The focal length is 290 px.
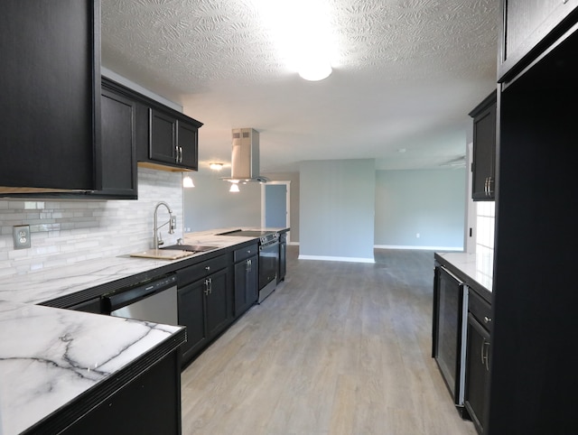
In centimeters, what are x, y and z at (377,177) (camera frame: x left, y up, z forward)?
(-261, 118, 862)

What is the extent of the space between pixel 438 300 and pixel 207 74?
8.47 feet

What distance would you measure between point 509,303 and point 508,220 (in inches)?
11.4

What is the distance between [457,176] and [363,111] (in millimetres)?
6173

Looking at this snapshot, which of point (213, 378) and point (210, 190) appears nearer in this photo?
point (213, 378)

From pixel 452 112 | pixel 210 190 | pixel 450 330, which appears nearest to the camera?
pixel 450 330

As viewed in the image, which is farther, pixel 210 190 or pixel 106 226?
pixel 210 190

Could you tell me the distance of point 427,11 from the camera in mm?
1596

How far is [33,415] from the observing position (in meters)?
0.54

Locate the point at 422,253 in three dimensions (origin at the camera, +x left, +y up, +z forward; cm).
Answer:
(-351, -94, 775)

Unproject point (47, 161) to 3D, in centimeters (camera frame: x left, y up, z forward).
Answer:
(52, 12, 63)

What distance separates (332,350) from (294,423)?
3.13 ft

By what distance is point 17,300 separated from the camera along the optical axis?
1.32 metres

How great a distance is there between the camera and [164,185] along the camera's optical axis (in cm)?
304

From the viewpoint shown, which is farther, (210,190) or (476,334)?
(210,190)

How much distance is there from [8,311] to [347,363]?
219 cm

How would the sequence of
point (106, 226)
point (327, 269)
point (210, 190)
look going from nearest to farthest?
1. point (106, 226)
2. point (327, 269)
3. point (210, 190)

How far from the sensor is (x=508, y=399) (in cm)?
104

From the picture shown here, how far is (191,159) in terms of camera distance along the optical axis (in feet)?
9.49

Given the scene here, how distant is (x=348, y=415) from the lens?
5.97 feet

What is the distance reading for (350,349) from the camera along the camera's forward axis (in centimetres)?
265

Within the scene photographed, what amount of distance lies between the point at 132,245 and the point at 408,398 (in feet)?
8.18

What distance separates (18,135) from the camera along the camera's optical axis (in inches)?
22.6
